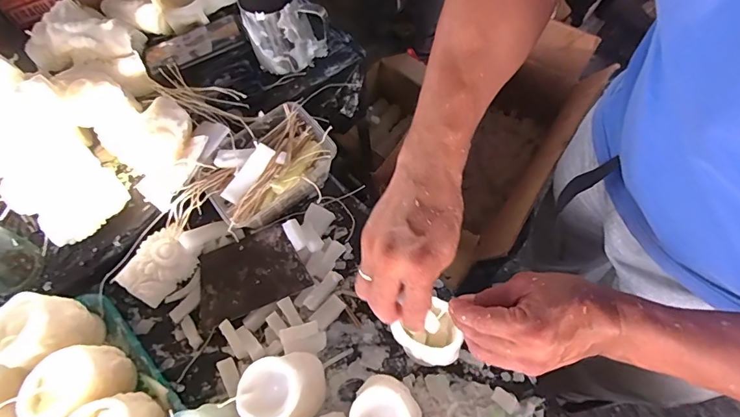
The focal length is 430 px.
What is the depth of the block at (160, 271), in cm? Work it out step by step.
Endpoints: (181, 229), (130, 293)
Physical span ~ 10.5 cm
Apparent span = sqrt((181 - 130)**2 + (293 - 229)**2) = 82 px
Distance = focal length * physical span / apparent span = 430 * 10.5 / 82 = 55.1 cm
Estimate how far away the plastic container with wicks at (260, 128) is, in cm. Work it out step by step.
Endpoints: (212, 205), (324, 131)
Physical span ~ 18.1 cm
Apparent span = sqrt((324 - 212)**2 + (205 - 131)**2) = 134 px
Distance = focal length * physical span / apparent span = 430 * 18.1 / 134 = 58.1 cm
